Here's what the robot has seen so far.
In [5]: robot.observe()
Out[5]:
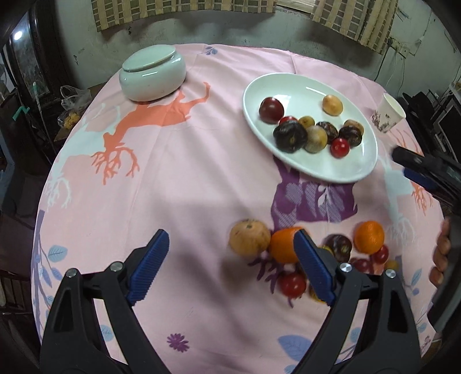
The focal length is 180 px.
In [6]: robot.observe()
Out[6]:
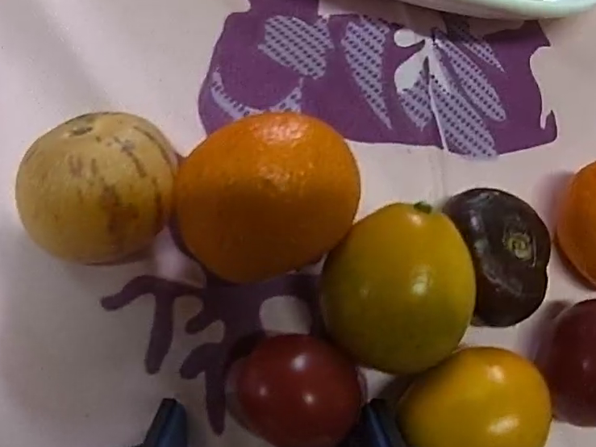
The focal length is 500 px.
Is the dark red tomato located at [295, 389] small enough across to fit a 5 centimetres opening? Yes
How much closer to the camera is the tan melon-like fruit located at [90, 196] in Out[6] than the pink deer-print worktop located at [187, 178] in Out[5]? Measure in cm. 11.9 centimetres
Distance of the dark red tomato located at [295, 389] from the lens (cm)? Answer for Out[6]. ~11.0 centimetres
